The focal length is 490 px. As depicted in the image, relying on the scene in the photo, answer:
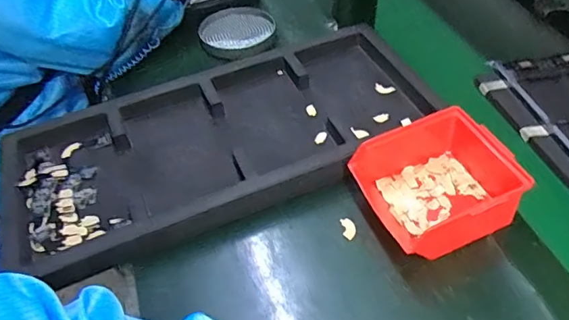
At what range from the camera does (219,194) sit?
1.650ft

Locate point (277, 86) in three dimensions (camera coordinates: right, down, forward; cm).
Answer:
(-0.9, -9.9, 65.1)

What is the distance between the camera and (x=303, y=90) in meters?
0.633

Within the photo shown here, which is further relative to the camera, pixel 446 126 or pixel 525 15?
pixel 525 15

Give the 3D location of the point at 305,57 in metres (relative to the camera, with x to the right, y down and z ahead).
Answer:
(0.029, -0.140, 0.659)

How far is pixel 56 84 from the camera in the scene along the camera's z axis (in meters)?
0.754

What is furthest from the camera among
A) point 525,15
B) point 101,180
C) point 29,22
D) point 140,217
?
point 525,15

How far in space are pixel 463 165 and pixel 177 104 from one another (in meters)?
0.361

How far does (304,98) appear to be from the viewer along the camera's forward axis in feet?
2.052

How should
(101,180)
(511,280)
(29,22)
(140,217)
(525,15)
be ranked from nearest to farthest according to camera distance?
(511,280)
(140,217)
(101,180)
(29,22)
(525,15)

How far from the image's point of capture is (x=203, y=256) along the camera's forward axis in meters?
0.513

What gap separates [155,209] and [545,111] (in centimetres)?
47.6

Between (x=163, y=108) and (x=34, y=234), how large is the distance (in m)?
0.213

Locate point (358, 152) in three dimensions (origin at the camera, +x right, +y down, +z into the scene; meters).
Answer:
(0.076, -0.008, 0.496)

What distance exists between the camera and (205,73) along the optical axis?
0.645 m

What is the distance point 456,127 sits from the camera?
0.521 metres

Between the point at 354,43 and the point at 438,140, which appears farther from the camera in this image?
the point at 354,43

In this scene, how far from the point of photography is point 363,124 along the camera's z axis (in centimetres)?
58.4

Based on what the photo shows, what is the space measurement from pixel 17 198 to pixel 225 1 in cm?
44.4

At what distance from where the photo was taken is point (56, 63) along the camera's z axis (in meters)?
0.699

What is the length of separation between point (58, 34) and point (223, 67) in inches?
8.23

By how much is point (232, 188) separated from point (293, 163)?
70 millimetres

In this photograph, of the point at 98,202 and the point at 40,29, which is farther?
the point at 40,29
